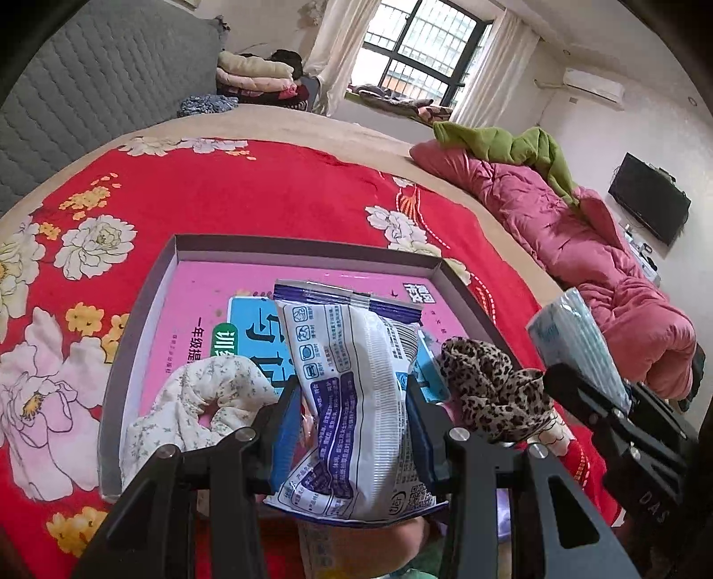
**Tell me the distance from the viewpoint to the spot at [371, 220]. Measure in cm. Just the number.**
39.3

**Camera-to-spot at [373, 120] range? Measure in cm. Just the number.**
224.5

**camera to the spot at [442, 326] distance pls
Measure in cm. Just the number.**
26.6

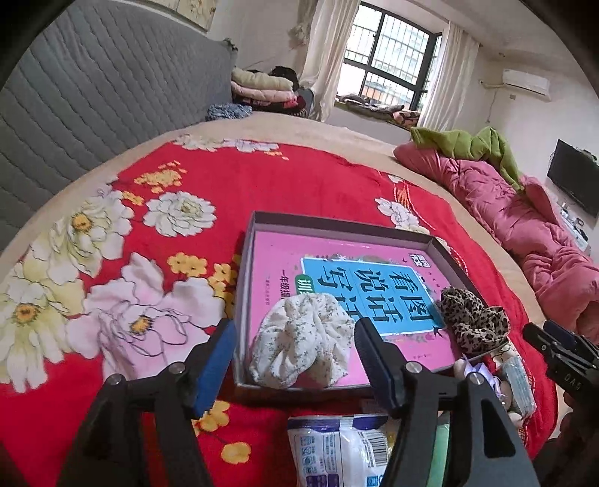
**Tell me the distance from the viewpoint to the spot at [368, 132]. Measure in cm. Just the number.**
243.8

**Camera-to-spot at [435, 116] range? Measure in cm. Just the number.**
210.6

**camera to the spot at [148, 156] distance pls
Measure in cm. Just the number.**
39.6

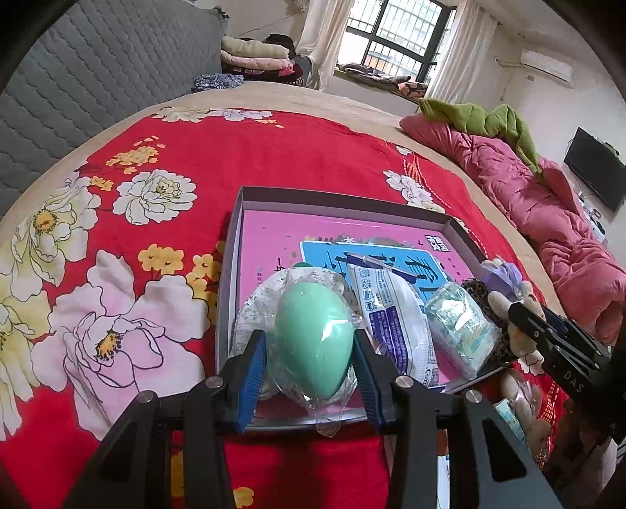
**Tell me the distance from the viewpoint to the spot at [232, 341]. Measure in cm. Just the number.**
13.4

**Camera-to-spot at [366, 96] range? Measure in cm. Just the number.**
212.8

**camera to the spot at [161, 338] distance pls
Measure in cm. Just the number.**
13.0

